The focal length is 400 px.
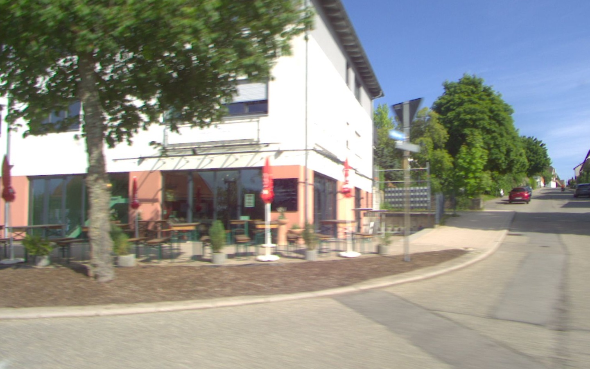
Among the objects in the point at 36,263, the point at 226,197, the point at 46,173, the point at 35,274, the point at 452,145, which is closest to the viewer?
the point at 35,274

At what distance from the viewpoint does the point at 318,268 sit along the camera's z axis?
26.2 feet

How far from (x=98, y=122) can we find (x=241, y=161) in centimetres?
669

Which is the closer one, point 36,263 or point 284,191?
point 36,263

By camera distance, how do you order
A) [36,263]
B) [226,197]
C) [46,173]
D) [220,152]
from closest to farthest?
[36,263] < [220,152] < [46,173] < [226,197]

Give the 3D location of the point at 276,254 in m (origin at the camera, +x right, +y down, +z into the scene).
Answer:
(-0.43, 1.62, 9.60)

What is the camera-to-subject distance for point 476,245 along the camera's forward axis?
11.0m

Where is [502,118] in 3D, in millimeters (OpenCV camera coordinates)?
(17559, -5334, 32936)

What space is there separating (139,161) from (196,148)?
243cm

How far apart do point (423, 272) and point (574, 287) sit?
253cm

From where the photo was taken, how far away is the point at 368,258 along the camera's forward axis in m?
8.92

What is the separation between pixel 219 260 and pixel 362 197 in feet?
48.9

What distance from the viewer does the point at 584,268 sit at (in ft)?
25.6

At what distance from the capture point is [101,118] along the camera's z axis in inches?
288

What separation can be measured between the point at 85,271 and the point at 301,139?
739cm

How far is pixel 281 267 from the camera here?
8077mm

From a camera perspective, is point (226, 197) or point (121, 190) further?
point (121, 190)

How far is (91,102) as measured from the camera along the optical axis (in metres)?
7.25

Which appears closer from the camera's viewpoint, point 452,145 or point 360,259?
point 360,259

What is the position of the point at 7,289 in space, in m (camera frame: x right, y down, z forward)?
(-4.65, 1.64, 6.85)

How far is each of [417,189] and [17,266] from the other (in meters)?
25.4

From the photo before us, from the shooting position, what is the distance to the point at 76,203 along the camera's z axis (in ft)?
75.5

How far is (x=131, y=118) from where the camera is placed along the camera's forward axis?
9497mm
